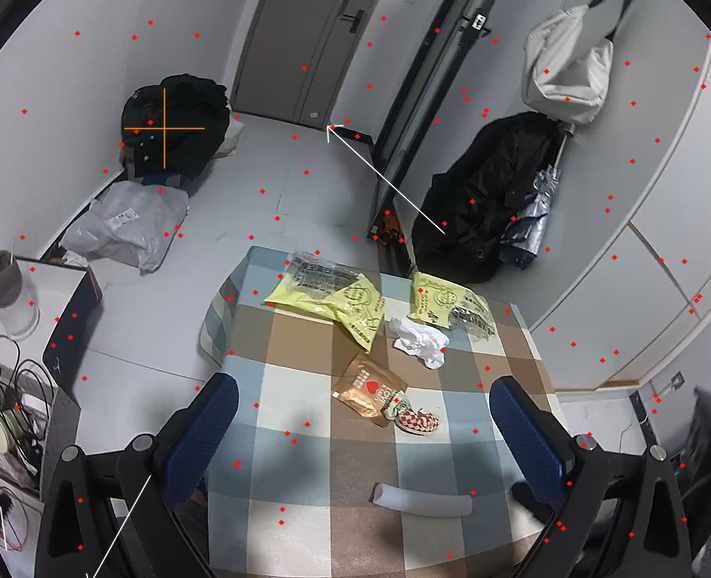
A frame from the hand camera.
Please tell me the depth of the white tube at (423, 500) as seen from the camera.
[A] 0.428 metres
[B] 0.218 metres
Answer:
[B]
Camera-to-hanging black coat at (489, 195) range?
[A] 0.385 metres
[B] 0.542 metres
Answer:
[B]
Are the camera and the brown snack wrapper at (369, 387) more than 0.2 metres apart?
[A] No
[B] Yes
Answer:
[B]
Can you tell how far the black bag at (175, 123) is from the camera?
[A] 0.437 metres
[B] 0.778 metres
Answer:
[B]
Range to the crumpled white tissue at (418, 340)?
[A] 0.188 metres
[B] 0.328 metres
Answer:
[B]
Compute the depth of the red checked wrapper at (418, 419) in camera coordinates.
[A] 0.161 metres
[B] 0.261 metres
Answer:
[B]
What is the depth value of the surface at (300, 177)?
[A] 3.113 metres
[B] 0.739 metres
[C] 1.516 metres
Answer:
[C]
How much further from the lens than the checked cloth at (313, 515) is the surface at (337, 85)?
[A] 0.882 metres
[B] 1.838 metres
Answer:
[B]
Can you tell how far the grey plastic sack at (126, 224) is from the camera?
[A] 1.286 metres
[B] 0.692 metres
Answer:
[B]
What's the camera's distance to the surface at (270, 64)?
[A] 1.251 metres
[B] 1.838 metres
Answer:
[B]
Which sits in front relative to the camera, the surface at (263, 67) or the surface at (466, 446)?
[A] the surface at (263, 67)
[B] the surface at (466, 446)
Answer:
[B]
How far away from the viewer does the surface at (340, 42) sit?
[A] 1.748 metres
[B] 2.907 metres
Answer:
[A]
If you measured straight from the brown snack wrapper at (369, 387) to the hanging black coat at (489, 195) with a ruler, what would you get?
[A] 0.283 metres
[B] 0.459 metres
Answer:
[B]
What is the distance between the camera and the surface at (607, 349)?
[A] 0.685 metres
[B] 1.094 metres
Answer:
[A]
